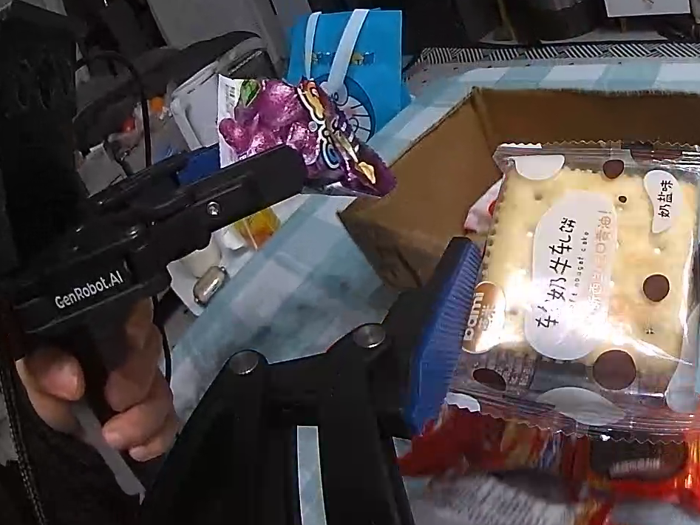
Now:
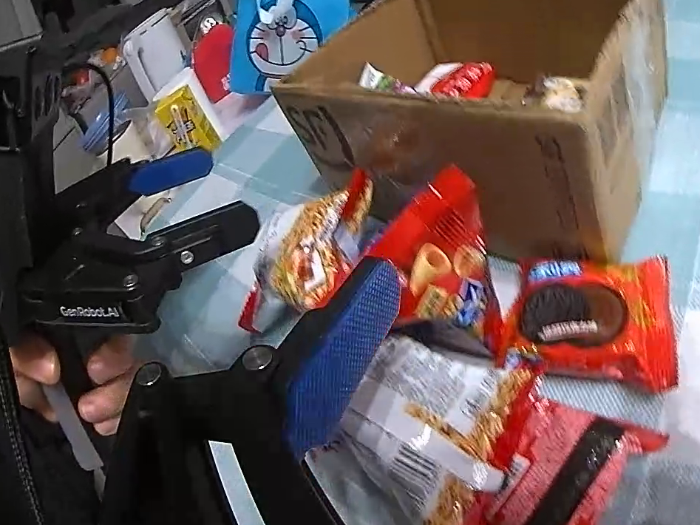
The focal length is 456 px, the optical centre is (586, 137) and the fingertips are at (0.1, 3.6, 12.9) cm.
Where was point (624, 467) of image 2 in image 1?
out of view
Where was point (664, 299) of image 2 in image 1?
out of view
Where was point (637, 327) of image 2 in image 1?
[695, 463]
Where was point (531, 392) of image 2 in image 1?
[602, 522]
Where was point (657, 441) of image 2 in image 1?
out of view
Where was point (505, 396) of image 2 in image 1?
out of view
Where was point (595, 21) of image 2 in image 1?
[665, 153]
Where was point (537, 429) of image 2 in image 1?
out of view
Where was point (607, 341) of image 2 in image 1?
[668, 477]
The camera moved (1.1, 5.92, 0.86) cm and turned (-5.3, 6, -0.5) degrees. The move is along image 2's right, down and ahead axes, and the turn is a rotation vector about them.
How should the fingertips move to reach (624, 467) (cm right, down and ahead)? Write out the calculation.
In image 1: out of view, so can't triangulate
Estimated depth: about 15.6 cm
Right of the camera: about 1.6 cm
Down from the camera: about 14.1 cm
Offset = (right, down, depth) - fingertips = (1.6, 14.1, 15.6) - (0.1, 3.6, 12.9) = (1.5, 10.5, 2.7) cm
Would the fingertips close on that exact spot? no
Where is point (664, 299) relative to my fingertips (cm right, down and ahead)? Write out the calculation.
In image 1: out of view, so can't triangulate
Estimated depth: about 20.4 cm
Right of the camera: about 3.7 cm
Down from the camera: about 7.7 cm
Offset = (right, down, depth) - fingertips = (3.7, 7.7, 20.4) - (0.1, 3.6, 12.9) = (3.6, 4.1, 7.5) cm
Would the fingertips close on that exact spot? no
